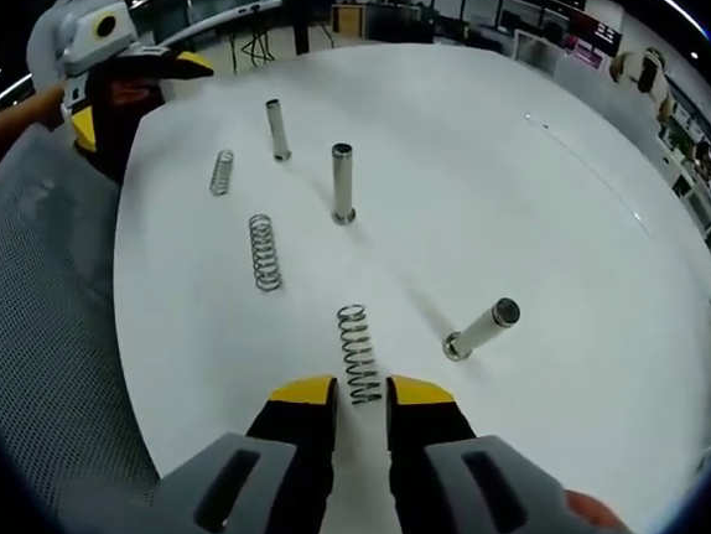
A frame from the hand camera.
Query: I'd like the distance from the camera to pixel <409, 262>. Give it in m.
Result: 0.165 m
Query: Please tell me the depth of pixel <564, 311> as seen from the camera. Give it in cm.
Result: 14.3 cm
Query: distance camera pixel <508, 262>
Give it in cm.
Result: 16.5 cm
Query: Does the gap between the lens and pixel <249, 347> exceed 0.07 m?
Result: yes
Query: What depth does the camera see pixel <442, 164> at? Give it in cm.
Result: 22.2 cm
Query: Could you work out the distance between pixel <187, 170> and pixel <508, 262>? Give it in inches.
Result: 12.2 in
